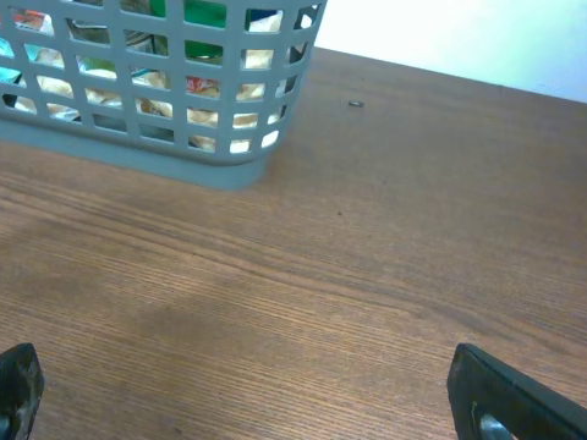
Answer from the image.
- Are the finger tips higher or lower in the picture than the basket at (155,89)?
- Lower.
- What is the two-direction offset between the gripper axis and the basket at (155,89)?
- Left: 6.4 centimeters / up: 3.9 centimeters.
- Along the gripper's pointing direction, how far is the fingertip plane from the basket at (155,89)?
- 20.7 centimeters.
